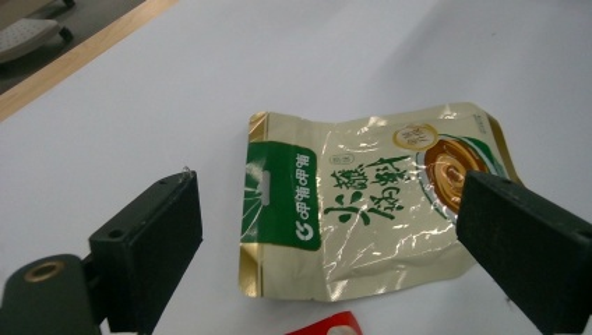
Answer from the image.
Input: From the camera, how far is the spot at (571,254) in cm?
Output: 6.0
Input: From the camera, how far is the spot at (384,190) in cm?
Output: 19.2
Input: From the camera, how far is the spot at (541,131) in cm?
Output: 20.7
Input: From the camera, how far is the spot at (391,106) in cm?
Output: 23.7
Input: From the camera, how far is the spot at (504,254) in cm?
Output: 7.8
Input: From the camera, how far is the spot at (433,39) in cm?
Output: 27.0
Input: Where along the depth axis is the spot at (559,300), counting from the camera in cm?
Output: 6.4
